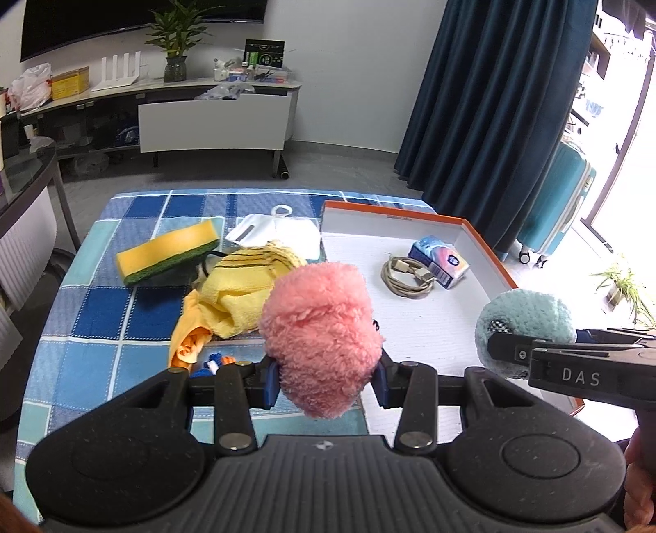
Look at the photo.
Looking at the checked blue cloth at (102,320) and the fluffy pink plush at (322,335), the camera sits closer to the fluffy pink plush.
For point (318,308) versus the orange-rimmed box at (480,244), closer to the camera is point (318,308).
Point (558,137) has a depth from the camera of 74.2 centimeters.
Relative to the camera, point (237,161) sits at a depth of 141.5 centimeters.
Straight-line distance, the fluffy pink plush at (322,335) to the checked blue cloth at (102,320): 26.3 centimeters.
